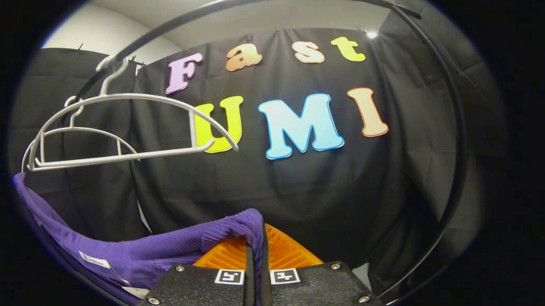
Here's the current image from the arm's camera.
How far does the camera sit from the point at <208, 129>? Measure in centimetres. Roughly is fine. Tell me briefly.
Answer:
In camera coordinates, the point at <208, 129> has a depth of 82 centimetres.
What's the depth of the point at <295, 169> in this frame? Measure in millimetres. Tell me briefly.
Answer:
The depth of the point at <295, 169> is 717 millimetres.
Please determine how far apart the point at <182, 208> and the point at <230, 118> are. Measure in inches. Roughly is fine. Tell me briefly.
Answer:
Between the point at <182, 208> and the point at <230, 118>, the distance is 24 inches.
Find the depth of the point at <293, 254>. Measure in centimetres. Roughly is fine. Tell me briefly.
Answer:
The point at <293, 254> sits 9 centimetres from the camera.
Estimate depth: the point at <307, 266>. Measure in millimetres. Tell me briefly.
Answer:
The point at <307, 266> has a depth from the camera of 71 millimetres.
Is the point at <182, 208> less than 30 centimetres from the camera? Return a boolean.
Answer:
false
